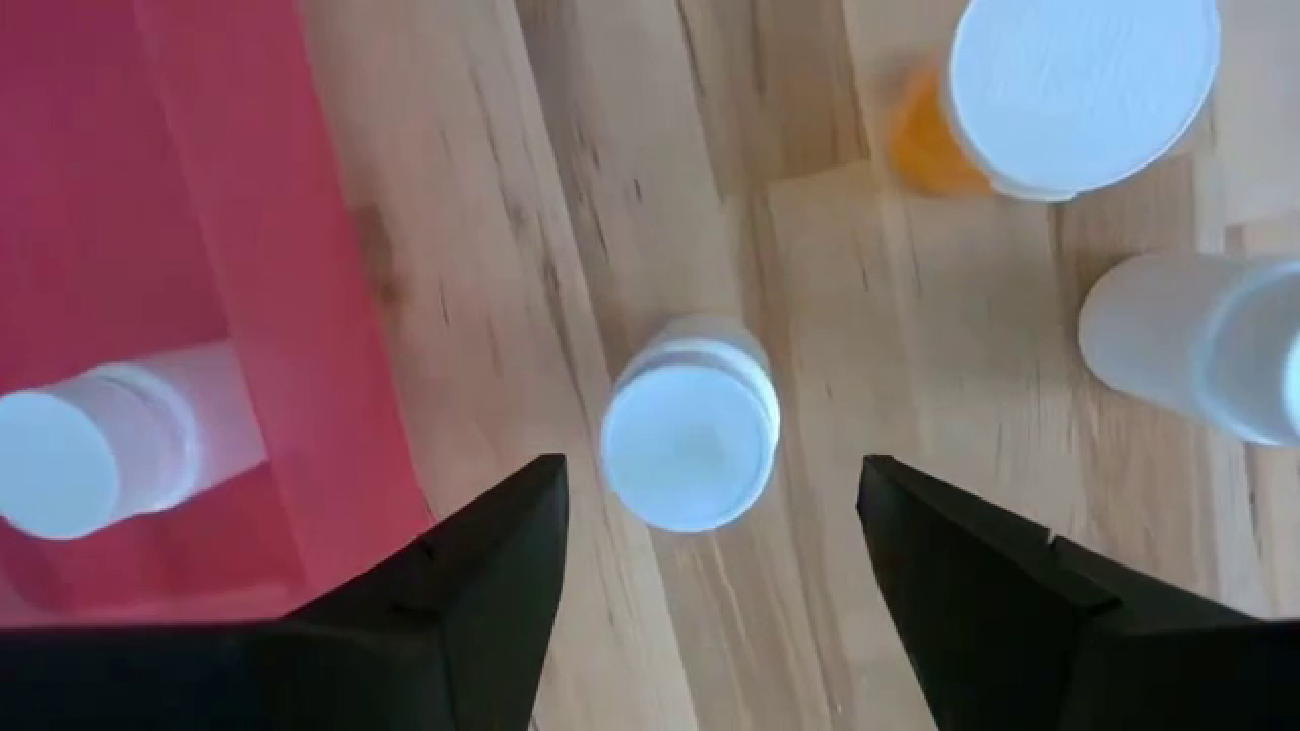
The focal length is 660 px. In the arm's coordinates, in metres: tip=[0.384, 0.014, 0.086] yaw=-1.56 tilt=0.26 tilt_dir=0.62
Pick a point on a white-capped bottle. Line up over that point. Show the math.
White-capped bottle: pixel (691, 431)
Spot straight below the gripper: (733, 443)
Offset right in the image ≈ -0.008 m
Offset up in the image ≈ 0.002 m
Image right, in the arm's axes = (cos(yaw), sin(yaw)) = (cos(-1.56), sin(-1.56)) = (0.011, -1.000)
Image up, in the arm's axes = (-sin(yaw), cos(yaw)) = (1.000, 0.011)
Move = offset right · image right + offset up · image up = -0.008 · (0.011, -1.000) + 0.002 · (1.000, 0.011) = (0.002, 0.008) m
Goal = tip + move = (0.384, 0.014) + (0.002, 0.008) = (0.386, 0.022) m
Distance to move = √(0.002² + 0.008²) = 0.008 m
Lined up before the move (within 0.02 m)? 0.008 < 0.02, so yes
